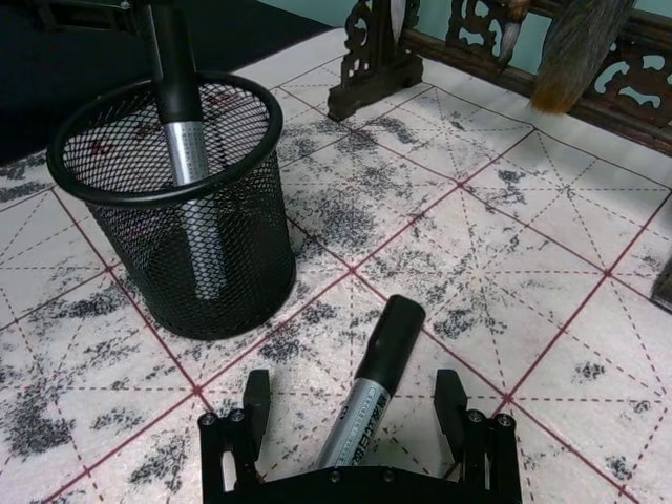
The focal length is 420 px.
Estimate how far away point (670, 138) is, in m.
0.213
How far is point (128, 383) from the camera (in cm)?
19.4
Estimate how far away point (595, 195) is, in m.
0.269
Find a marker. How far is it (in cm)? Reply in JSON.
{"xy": [391, 345], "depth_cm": 18.6}
